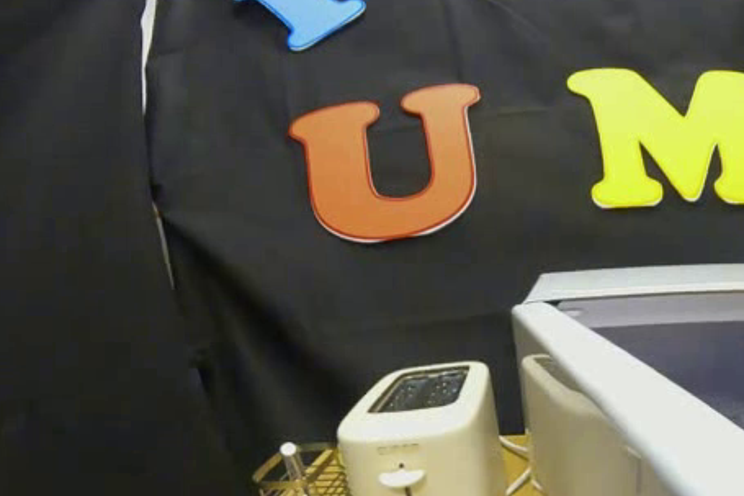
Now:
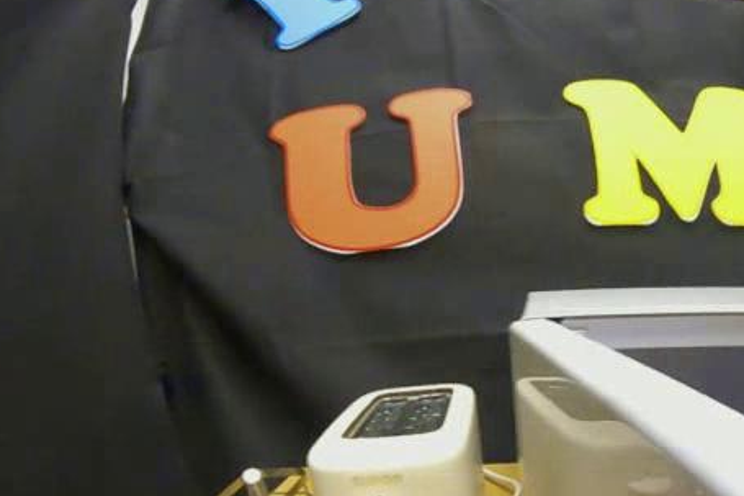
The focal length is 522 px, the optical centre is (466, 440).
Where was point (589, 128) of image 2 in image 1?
[593, 115]
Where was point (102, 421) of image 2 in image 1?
[144, 407]
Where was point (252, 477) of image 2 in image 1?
[289, 450]
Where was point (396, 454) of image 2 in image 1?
[415, 425]
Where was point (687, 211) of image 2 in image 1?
[690, 192]
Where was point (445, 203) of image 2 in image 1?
[460, 192]
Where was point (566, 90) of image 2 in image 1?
[570, 80]
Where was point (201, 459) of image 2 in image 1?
[240, 439]
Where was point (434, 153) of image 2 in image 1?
[447, 145]
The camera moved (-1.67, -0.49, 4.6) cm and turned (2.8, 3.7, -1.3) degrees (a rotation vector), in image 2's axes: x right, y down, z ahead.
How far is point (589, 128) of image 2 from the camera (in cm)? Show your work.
Same point in image 1: (593, 115)
Lens distortion: too large to triangulate
Estimated depth ≈ 61.2 cm
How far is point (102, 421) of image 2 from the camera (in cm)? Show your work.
Same point in image 1: (144, 407)
Lens distortion: too large to triangulate
Estimated depth ≈ 59.6 cm
